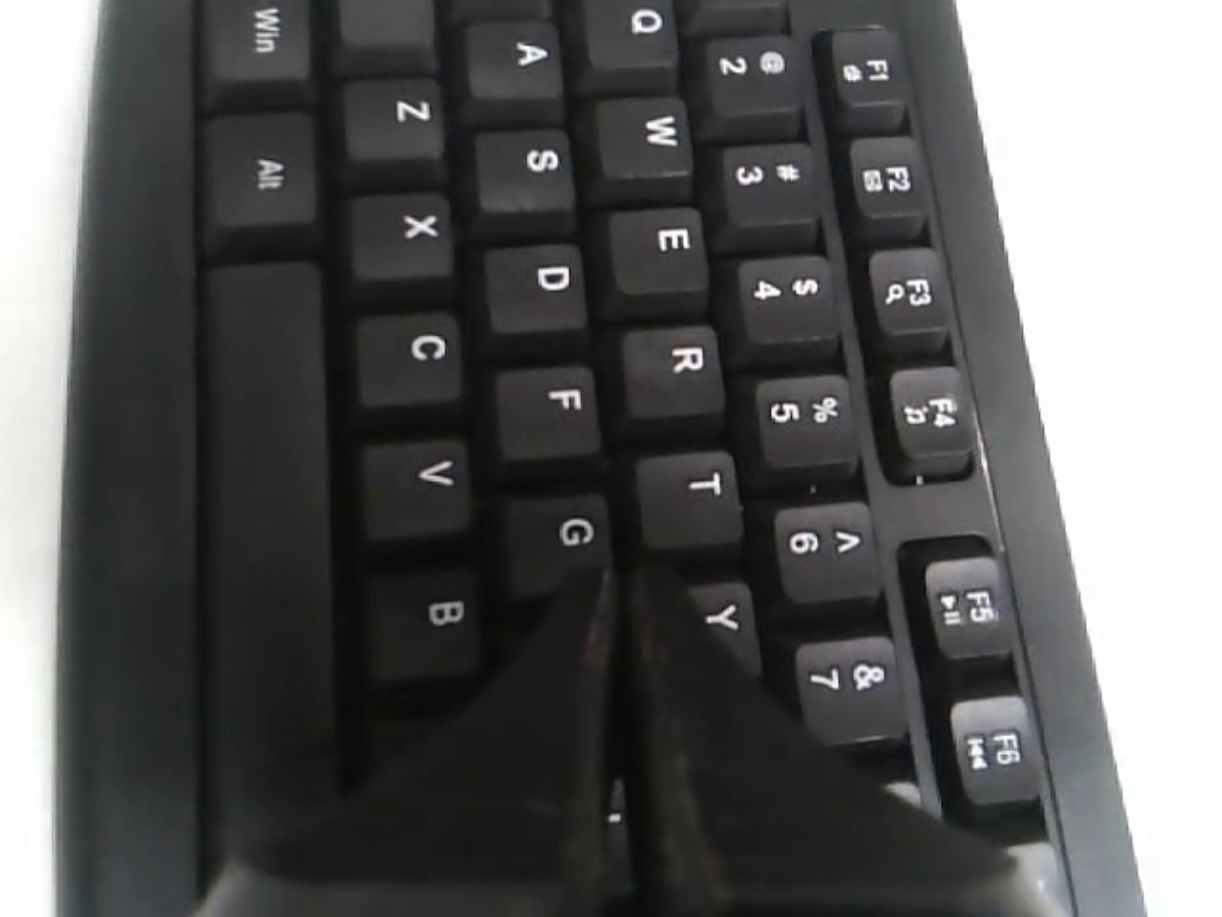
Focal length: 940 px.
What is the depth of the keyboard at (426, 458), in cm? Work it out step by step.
Real size ≈ 14.3 cm
Edges: (69, 458), (1047, 458)
Size in pixels = 1047 - 69 = 978 px
Distance = focal length × real size / size in pixels = 940 × 14.3 / 978 = 13.7 cm
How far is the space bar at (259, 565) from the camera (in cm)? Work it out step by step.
Real size ≈ 1.7 cm
Edges: (202, 566), (328, 565)
Size in pixels = √((328 - 202)² + (566 - 565)²) = 126 px
Distance = focal length × real size / size in pixels = 940 × 1.7 / 126 = 12.7 cm
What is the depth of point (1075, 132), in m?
0.18
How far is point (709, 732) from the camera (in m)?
0.08
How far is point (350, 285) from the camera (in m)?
0.14
